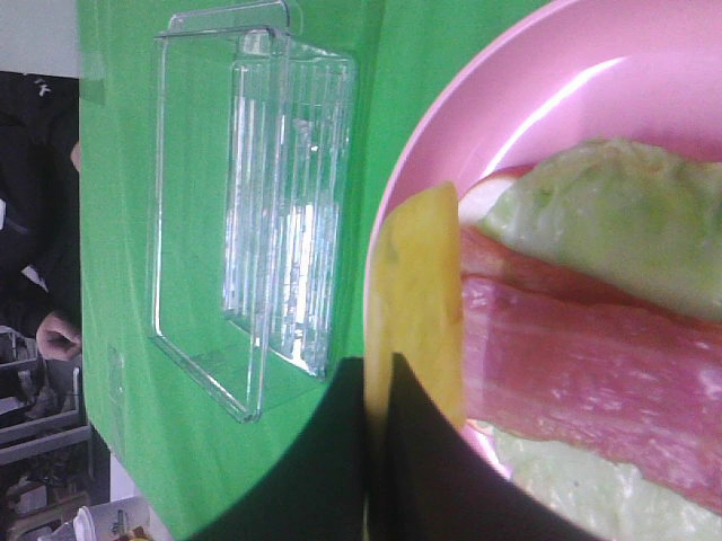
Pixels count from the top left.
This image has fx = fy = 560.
I need to know which of point (467, 225) and the bacon at (587, 365) is farther from the camera. point (467, 225)
Range to point (193, 197)? approximately 406 mm
Which of these two is further from the camera: point (335, 274), point (538, 383)? point (335, 274)
Say the depth of point (165, 418). approximately 486 mm
Could you estimate how far point (626, 265) is from the camera? approximately 154 mm
the depth at point (586, 338)? approximately 161 mm
